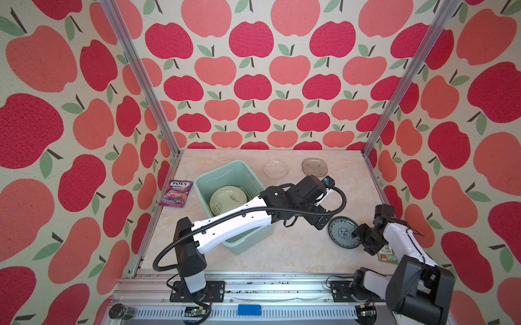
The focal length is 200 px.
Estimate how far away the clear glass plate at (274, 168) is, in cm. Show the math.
True span ≈ 15.3 cm
Endpoints: (261, 168), (288, 168)
Span in pixels = 288 − 261 = 27 px
Distance from the camera = focal length × true span ÷ span in pixels = 200 × 15.3 ÷ 27 = 113.3 cm
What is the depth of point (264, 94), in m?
1.002
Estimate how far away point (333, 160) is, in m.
1.182
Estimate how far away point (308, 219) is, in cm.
61.1
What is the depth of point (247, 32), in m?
0.808
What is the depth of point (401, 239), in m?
0.531
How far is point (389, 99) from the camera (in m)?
1.004
